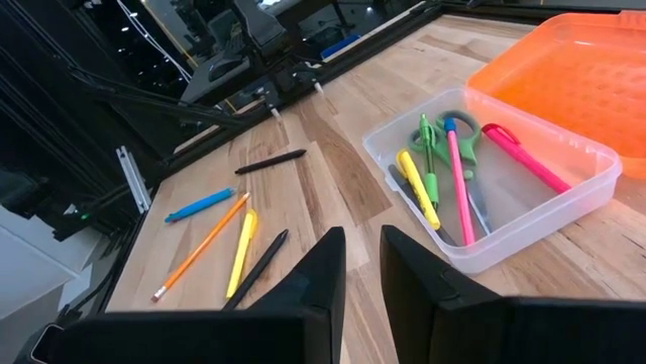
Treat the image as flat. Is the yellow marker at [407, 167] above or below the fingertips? In the image, the yellow marker at [407, 167] is above the fingertips.
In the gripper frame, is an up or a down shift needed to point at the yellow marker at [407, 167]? In the gripper frame, pointing straight at the yellow marker at [407, 167] requires the gripper to move down.
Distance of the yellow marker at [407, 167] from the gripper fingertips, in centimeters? About 24.5 cm from the yellow marker at [407, 167].
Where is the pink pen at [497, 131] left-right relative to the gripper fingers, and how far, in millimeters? 154 mm to the right, roughly.
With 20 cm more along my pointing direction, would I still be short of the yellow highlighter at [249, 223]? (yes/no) Yes.
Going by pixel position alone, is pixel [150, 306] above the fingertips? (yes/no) No.
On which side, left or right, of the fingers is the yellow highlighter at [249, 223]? Confirmed: left.
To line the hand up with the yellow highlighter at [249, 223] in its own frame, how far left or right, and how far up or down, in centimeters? Shift 11.2 cm to the left and 14.0 cm down.
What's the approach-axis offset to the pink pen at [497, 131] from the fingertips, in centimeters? 21.9 cm or so.
